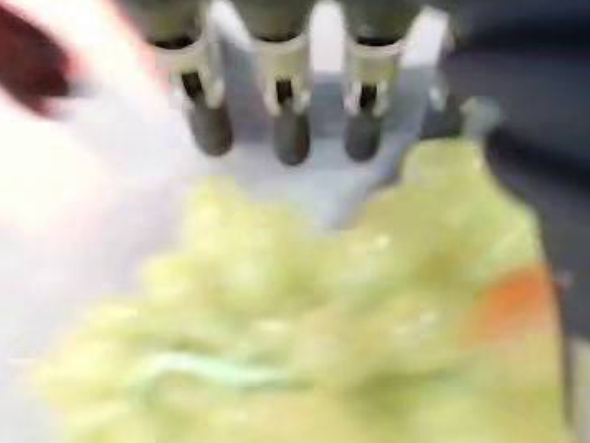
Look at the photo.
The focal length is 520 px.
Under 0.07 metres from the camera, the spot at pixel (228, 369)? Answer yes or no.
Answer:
No
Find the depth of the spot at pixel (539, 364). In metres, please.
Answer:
It's roughly 0.099 metres from the lens.
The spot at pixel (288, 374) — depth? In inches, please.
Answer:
Roughly 4.5 inches from the viewpoint.
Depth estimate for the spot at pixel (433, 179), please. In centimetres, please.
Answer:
It's 12.1 centimetres away.
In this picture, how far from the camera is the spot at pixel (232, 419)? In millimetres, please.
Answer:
It's 116 millimetres away.
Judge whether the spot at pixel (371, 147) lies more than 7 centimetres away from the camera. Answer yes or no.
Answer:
Yes
